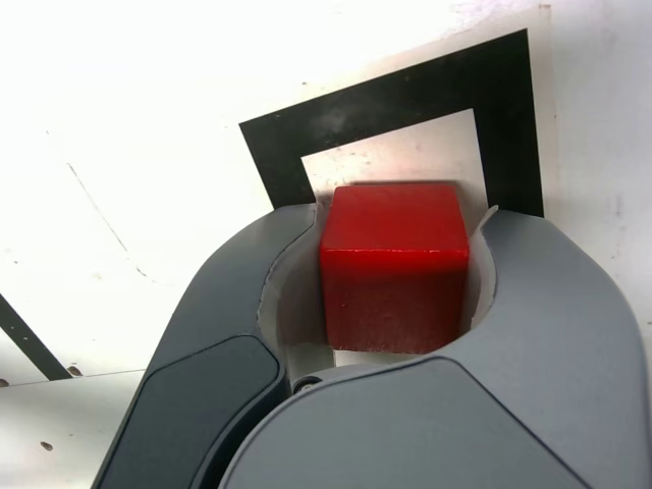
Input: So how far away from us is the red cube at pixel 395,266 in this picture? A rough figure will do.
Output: Approximately 11 centimeters.
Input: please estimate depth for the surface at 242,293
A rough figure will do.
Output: Approximately 9 centimeters.
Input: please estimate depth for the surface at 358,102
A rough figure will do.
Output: Approximately 13 centimeters.
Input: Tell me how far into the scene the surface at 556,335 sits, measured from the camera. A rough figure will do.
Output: Approximately 7 centimeters.
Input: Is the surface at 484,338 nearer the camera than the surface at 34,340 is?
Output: Yes.
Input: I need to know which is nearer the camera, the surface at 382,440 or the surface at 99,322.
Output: The surface at 382,440.
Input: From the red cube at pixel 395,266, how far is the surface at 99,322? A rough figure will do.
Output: Approximately 18 centimeters.
